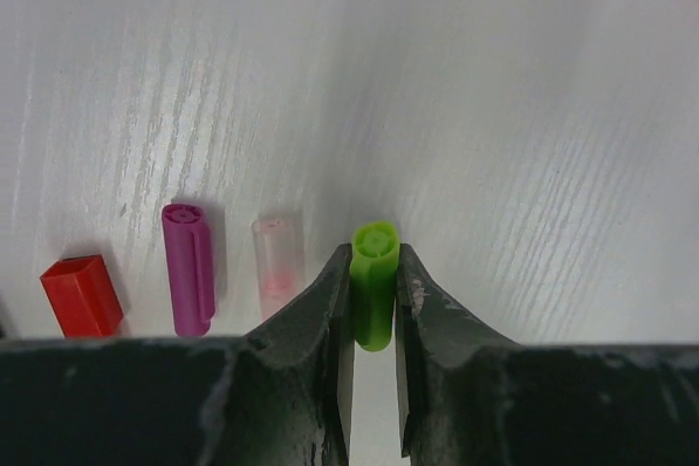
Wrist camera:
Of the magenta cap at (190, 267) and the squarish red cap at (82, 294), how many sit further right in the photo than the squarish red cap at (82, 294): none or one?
one
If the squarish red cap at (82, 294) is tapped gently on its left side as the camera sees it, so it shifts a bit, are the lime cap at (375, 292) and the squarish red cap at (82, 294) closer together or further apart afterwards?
closer together
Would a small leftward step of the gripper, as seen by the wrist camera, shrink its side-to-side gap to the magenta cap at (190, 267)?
yes
